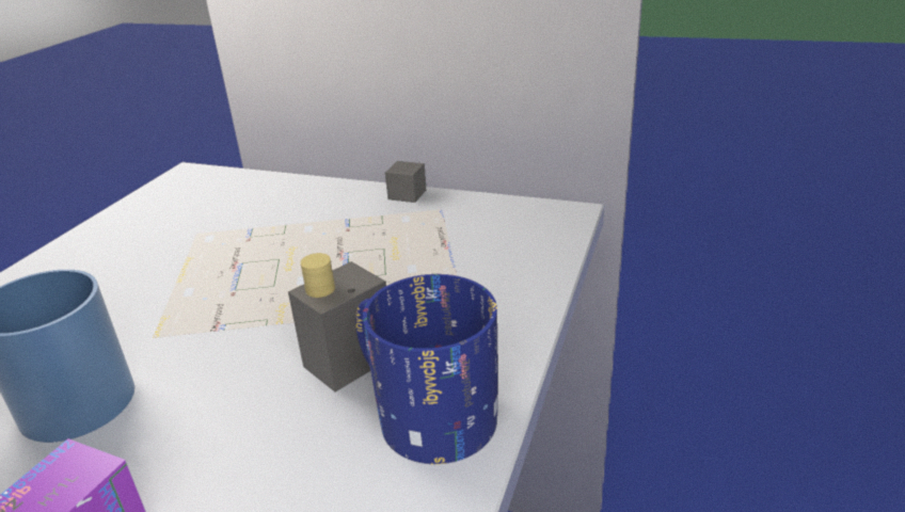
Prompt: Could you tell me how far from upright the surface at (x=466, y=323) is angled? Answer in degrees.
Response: 0°

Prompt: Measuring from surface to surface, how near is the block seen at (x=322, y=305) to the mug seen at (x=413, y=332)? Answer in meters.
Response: 0.010 metres

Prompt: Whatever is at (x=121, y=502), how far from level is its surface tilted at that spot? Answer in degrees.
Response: 90°

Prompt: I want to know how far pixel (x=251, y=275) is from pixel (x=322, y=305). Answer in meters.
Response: 0.230 metres

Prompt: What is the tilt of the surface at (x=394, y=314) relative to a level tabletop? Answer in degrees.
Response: 90°

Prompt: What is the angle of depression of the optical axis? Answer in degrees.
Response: 30°

